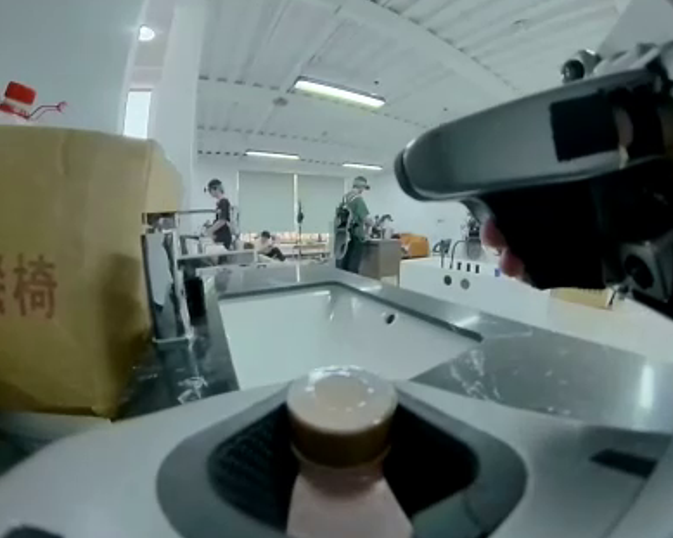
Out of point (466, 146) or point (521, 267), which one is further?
point (521, 267)

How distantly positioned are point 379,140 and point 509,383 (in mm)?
4695

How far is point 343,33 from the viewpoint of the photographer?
1915mm

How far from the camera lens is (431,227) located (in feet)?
16.41

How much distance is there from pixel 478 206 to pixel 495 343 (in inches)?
10.03

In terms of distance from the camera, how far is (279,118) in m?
3.56

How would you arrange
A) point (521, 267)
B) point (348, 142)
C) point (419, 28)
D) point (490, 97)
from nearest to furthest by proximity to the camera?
1. point (521, 267)
2. point (419, 28)
3. point (490, 97)
4. point (348, 142)

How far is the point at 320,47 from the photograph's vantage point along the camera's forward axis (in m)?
2.13

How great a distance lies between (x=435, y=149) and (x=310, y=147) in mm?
4515

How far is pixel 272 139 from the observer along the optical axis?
398.9 cm

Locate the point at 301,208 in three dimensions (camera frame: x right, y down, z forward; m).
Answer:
(-0.585, -1.019, 4.291)

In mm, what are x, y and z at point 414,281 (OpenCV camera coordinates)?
(820, 132, 2685)

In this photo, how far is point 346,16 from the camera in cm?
150.5

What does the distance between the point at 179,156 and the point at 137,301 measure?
146.2 cm

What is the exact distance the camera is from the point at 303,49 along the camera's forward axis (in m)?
2.14

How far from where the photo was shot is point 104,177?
28.2cm

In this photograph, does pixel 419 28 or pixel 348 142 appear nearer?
pixel 419 28

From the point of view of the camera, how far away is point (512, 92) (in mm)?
2592

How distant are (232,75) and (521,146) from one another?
11.651 feet

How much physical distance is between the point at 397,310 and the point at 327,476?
419 mm

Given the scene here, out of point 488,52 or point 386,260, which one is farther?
point 386,260

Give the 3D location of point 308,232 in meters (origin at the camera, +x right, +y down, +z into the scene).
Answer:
(-0.474, -0.619, 4.399)

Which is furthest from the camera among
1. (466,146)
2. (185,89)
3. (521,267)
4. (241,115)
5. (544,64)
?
(241,115)
